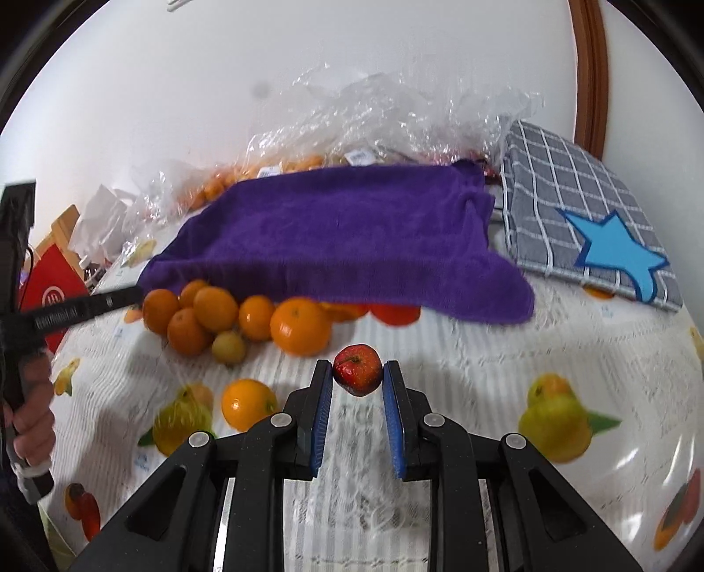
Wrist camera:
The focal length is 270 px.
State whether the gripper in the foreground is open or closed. Partly closed, around a small red fruit
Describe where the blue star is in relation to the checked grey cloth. The blue star is on the checked grey cloth.
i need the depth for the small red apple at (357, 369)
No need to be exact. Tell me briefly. Maybe 11 cm.
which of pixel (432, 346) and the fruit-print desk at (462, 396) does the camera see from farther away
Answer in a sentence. Pixel (432, 346) is the farther one.
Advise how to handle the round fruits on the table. Grip them gently around the middle so they don't bruise or roll away.
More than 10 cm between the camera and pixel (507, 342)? Yes.
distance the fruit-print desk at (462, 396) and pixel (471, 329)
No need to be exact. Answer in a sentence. I'd say 5 cm.
